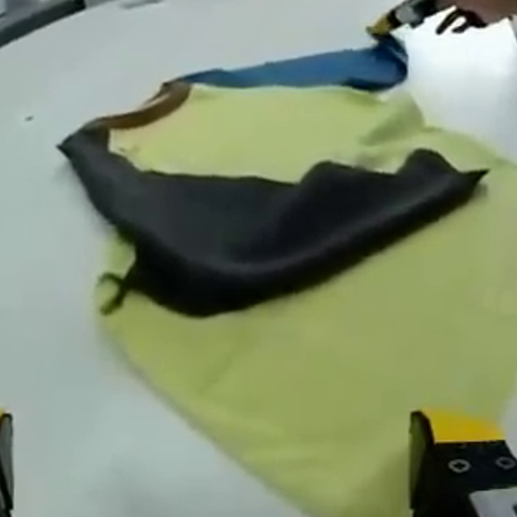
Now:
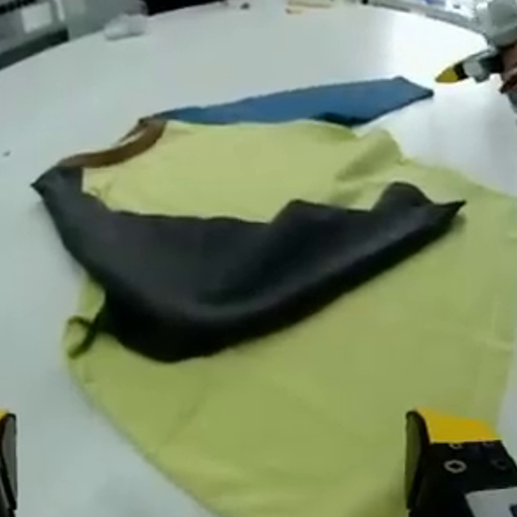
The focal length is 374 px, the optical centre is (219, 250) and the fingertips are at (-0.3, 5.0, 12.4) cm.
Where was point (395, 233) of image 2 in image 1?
[419, 198]
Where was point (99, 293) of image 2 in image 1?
[129, 251]
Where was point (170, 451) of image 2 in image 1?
[202, 404]
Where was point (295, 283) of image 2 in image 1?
[324, 242]
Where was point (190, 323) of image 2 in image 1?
[220, 279]
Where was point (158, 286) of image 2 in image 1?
[189, 244]
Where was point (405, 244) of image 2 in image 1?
[430, 209]
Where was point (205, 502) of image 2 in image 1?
[234, 454]
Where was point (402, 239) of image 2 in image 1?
[426, 203]
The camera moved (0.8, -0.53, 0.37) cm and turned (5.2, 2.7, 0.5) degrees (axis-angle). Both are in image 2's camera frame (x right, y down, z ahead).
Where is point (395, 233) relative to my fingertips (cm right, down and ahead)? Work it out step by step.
Same point in image 1: (419, 198)
Lens distortion: too large to triangulate
Depth by eye ≈ 24.8 cm
Right of the camera ≈ 12.7 cm
Down from the camera ≈ -1.2 cm
From the fingertips = (right, down, depth) - fingertips = (12.7, -1.2, 24.8) - (-0.3, 5.0, 12.4) = (13.0, -6.2, 12.4) cm
Would closing now pinch that exact spot? no
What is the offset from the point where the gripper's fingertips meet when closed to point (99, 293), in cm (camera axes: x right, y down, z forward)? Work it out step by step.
Same point in image 1: (129, 251)
Lens distortion: too large to triangulate
Depth by eye ≈ 22.8 cm
Right of the camera ≈ -7.6 cm
Down from the camera ≈ 2.8 cm
From the fingertips = (right, down, depth) - fingertips = (-7.6, 2.8, 22.8) - (-0.3, 5.0, 12.4) = (-7.3, -2.2, 10.4) cm
Would closing now pinch that exact spot? no
